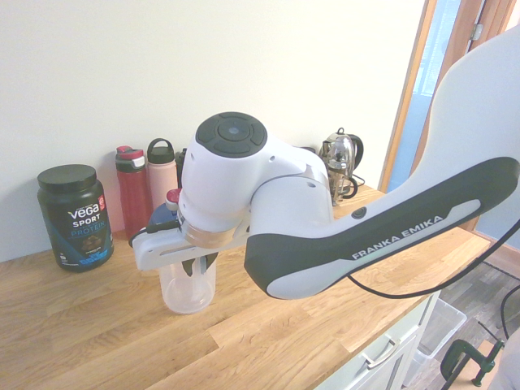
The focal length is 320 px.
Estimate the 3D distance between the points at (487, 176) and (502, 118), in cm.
4.7
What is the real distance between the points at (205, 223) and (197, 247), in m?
0.059
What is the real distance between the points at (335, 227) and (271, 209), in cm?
6.9
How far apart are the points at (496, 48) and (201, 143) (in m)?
0.263
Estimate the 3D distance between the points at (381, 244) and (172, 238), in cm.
26.4
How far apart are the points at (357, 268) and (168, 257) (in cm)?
26.6
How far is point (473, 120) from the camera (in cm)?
25.4
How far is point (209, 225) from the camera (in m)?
0.375
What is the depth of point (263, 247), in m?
0.314
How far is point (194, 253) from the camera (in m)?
0.471
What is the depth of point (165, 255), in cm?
44.2
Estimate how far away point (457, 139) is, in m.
0.257
